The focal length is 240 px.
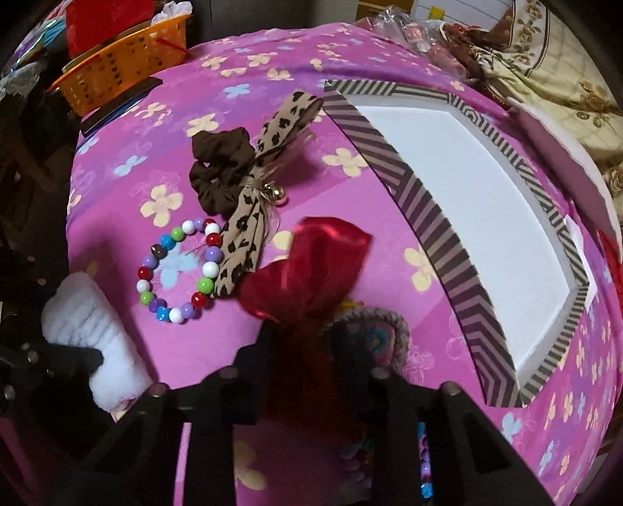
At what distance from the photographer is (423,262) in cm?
15.5

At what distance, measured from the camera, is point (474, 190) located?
0.621ft

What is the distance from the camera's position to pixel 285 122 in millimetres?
128

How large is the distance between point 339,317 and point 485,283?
13.0 cm

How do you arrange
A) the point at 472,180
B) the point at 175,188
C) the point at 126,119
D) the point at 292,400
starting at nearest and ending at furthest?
the point at 292,400 < the point at 175,188 < the point at 472,180 < the point at 126,119

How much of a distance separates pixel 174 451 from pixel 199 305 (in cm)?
8.4

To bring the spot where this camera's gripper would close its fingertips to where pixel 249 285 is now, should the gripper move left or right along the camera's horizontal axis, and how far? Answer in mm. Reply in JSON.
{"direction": "left", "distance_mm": 29}

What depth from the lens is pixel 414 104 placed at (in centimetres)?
24.5

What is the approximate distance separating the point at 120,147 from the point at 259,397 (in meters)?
0.301

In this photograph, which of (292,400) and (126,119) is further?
(126,119)

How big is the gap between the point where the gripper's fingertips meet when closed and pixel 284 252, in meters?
0.052

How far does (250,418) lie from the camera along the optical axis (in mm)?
63

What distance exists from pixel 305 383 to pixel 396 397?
0.145 ft

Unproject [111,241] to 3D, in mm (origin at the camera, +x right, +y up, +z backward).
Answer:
(-153, 20, -149)

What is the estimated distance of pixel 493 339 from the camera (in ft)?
0.337

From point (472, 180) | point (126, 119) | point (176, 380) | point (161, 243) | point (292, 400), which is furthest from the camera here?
point (126, 119)

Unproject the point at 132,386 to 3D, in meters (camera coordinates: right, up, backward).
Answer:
(-0.096, -0.069, -0.098)

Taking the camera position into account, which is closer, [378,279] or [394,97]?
[378,279]

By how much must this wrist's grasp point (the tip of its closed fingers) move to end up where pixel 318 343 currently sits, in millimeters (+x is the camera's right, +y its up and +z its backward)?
(7, 1, 25)

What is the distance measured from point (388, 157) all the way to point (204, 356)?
18.4 centimetres

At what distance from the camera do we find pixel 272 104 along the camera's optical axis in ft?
0.740

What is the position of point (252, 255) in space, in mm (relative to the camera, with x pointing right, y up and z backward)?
(-28, 6, -138)

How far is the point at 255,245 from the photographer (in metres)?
0.141

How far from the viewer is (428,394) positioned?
6.5cm

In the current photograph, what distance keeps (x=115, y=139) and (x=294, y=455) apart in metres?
0.371

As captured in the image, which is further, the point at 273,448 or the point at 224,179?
the point at 224,179

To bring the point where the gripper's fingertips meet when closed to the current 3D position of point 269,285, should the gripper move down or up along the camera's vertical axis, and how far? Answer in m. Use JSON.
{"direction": "up", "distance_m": 0.027}
